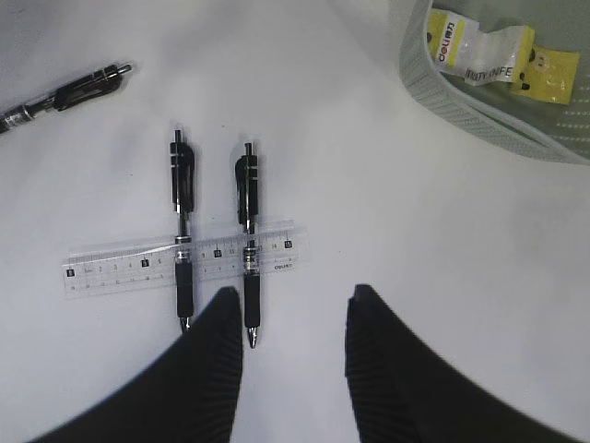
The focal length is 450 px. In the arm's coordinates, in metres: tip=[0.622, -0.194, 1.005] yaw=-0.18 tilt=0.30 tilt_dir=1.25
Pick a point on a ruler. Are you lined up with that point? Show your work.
Ruler: pixel (138, 267)
Where the gripper would land: (274, 200)
Offset right in the image ≈ -0.097 m
Offset up in the image ≈ -0.045 m
Image right, in the arm's axes = (cos(yaw), sin(yaw)) = (cos(-0.18), sin(-0.18)) = (0.984, -0.179)
Image up, in the arm's axes = (-sin(yaw), cos(yaw)) = (0.179, 0.984)
Move = offset right * image right + offset up * image up = -0.097 * (0.984, -0.179) + (-0.045) * (0.179, 0.984) = (-0.104, -0.027) m
New position = tip + move = (0.622, -0.194) + (-0.104, -0.027) = (0.518, -0.221) m
Distance to move = sqrt((-0.104)^2 + (-0.027)^2) = 0.107 m
Lined up (within 0.02 m)? 0.107 >= 0.02, so no
